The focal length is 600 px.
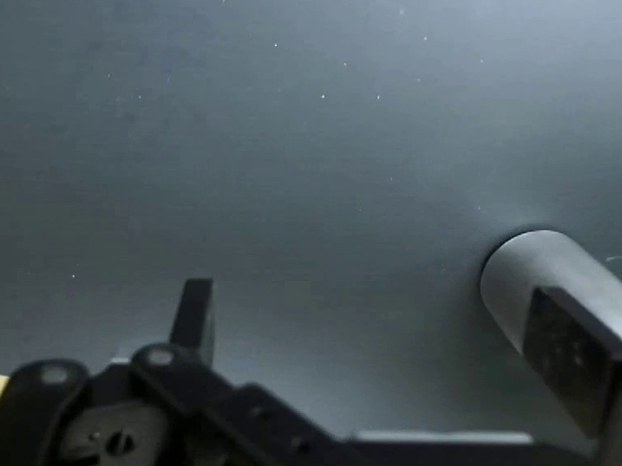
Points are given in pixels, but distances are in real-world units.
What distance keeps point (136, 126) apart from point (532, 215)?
13.95 inches

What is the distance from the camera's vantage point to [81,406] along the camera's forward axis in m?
0.103

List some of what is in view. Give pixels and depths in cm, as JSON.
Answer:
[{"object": "flask", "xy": [540, 273], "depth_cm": 48.4}]

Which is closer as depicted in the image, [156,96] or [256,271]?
[156,96]

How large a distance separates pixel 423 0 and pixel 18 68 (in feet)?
1.089

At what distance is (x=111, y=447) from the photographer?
0.363 feet

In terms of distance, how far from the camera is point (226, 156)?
1.683ft

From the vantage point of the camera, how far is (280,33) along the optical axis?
0.480 m

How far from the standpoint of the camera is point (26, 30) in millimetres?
468

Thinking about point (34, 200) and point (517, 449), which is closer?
point (517, 449)

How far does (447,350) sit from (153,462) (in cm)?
50.9

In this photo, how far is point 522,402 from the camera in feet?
2.027

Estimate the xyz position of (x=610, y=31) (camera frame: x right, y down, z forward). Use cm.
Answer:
(23.5, -15.9, 49.4)

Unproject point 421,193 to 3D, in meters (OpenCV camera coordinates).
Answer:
(0.096, -0.035, 0.533)

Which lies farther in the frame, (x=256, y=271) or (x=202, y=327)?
(x=256, y=271)

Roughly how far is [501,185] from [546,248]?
0.215 ft

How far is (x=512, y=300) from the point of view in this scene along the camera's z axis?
1.638ft

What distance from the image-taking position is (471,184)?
1.750ft
